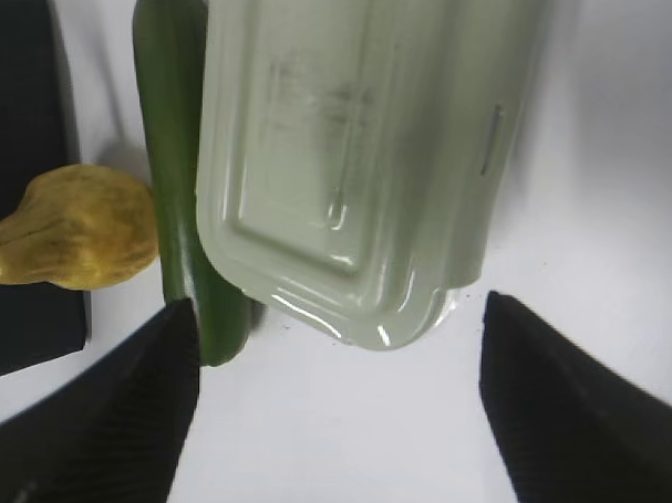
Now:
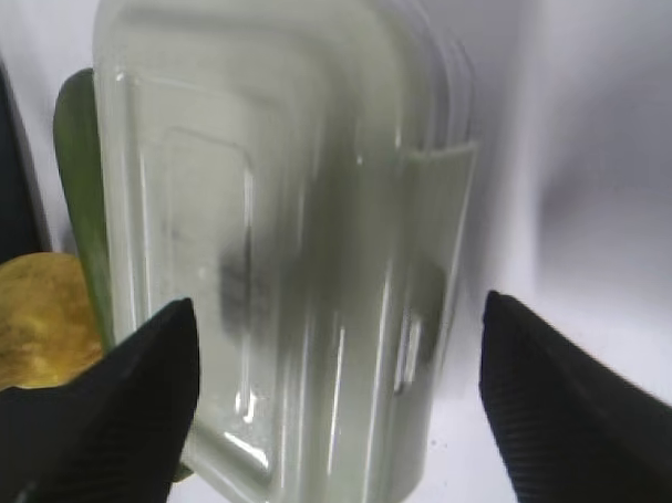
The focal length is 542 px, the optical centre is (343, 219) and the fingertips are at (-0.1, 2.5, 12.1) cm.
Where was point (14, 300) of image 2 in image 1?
[65, 197]
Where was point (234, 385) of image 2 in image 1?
[326, 197]
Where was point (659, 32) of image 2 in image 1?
out of view
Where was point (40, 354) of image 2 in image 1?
[88, 246]
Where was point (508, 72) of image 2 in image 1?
out of view
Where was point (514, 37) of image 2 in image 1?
out of view
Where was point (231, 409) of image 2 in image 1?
[321, 220]
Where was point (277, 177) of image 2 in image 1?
out of view
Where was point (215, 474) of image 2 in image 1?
[297, 287]
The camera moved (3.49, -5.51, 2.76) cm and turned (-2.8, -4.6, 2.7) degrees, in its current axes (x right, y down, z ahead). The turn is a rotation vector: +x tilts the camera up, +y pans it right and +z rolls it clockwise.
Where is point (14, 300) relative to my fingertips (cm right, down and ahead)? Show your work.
In image 1: (65, 197)
Lens distortion: small
Corrected for the turn = (65, 197) rotated by (2.8, 4.6, -2.7) degrees = (116, 183)
Shift in y = 183 - 300 = -117 px
Pixels from centre = 183 - 219 = -36 px
Depth = (focal length * move down - pixels from centre * move ahead) / shift = (542 * (-5.51) - (-36) * 2.76) / (-117) = (-2986.42 - (-99.36)) / (-117) = -2887.06 / (-117) = 24.7 cm
Right of the camera ≈ -14.8 cm
Down from the camera ≈ 3.6 cm
Offset = (right, down, depth) - fingertips = (-14.8, 3.6, 24.7) - (-0.1, 2.5, 12.1) = (-14.7, 1.1, 12.6) cm
Is that point where the fingertips would close? no
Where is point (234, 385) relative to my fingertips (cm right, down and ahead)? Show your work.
In image 1: (326, 197)
Lens distortion: small
Corrected for the turn = (326, 197) rotated by (2.8, 4.6, -2.7) degrees = (368, 170)
Shift in y = 170 - 385 = -215 px
Pixels from centre = 170 - 219 = -49 px
Depth = (focal length * move down - pixels from centre * move ahead) / shift = (542 * (-5.51) - (-49) * 2.76) / (-215) = (-2986.42 - (-135.24)) / (-215) = -2851.18 / (-215) = 13.3 cm
Right of the camera = (x - centre x) * depth / focal length = (234 - 343) * 13.3 / 542 = -2.7 cm
Down from the camera = (y - centre y) * depth / focal length = (385 - 219) * 13.3 / 542 = 4.1 cm
Offset = (right, down, depth) - fingertips = (-2.7, 4.1, 13.3) - (-0.1, 2.5, 12.1) = (-2.6, 1.6, 1.2) cm
Is that point where the fingertips would close? no
